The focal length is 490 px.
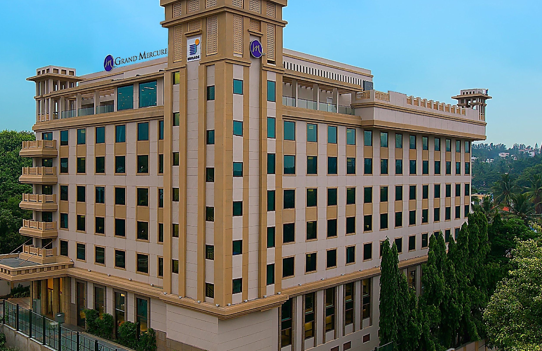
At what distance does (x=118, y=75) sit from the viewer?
4040 centimetres

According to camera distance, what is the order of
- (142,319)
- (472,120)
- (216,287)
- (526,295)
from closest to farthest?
(526,295)
(216,287)
(142,319)
(472,120)

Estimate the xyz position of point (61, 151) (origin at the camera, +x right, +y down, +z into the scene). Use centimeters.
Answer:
(-1729, -197, 4072)

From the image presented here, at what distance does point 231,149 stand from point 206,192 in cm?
290

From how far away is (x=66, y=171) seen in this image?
40.3 metres

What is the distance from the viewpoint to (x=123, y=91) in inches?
1386

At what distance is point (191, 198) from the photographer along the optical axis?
28.7 meters

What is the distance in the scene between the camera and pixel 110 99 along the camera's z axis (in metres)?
40.0

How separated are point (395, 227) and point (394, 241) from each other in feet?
6.51

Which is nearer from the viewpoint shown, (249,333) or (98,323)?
(249,333)

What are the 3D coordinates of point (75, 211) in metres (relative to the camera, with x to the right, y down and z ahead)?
(-15.55, 2.82, 39.27)

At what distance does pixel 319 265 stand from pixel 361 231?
5393 mm

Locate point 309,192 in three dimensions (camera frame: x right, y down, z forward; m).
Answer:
(2.53, 1.09, 32.68)

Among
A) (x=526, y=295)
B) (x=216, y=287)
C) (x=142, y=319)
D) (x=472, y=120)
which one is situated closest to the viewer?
(x=526, y=295)

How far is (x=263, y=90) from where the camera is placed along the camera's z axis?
28.8 metres

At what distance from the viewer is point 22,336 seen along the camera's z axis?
112 ft

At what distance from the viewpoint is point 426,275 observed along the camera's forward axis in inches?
1295

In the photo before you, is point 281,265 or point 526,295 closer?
point 526,295

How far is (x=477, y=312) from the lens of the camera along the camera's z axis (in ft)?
122

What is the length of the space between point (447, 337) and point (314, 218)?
1209 cm

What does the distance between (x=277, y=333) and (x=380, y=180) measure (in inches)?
592

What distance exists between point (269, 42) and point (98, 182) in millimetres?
17110
